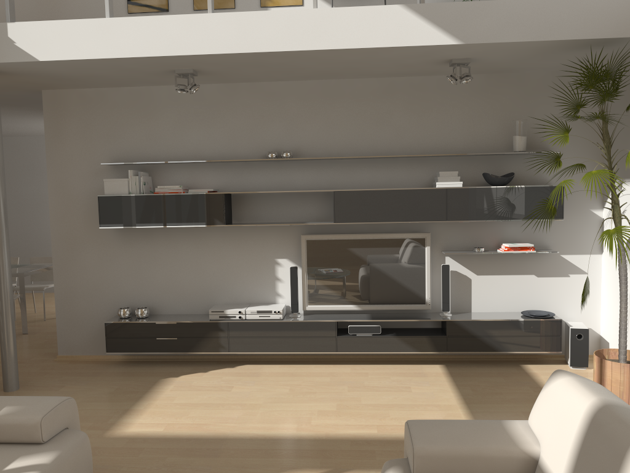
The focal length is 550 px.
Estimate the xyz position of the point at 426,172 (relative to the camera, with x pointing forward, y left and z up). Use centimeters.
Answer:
(517, -106, 60)

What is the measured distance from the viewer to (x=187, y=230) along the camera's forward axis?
5368mm

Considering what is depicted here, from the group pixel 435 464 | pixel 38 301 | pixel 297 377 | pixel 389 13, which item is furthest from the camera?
pixel 38 301

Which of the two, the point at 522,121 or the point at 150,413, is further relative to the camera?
the point at 522,121

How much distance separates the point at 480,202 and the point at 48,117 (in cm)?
423

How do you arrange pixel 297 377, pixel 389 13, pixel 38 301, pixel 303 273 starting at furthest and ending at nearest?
pixel 38 301 → pixel 303 273 → pixel 297 377 → pixel 389 13

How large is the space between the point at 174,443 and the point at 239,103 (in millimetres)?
3110

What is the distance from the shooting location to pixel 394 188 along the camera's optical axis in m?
5.20

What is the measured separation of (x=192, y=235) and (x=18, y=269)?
9.92 feet

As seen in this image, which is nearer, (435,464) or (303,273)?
(435,464)

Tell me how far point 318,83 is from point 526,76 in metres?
1.93

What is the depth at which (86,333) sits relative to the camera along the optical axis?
553 cm

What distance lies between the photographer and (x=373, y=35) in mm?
4030

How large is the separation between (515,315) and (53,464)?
3993mm

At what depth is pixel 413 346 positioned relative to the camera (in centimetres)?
501

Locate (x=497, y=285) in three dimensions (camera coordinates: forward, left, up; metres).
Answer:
(5.21, -1.74, -0.47)

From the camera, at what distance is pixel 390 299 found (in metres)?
5.20

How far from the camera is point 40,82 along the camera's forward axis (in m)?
4.99

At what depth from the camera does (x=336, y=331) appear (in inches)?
199

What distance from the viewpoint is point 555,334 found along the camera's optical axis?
491 centimetres

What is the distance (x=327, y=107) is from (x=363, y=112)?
35 centimetres

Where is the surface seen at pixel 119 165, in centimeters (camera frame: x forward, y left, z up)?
(536, 193, 70)

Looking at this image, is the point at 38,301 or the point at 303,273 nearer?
the point at 303,273
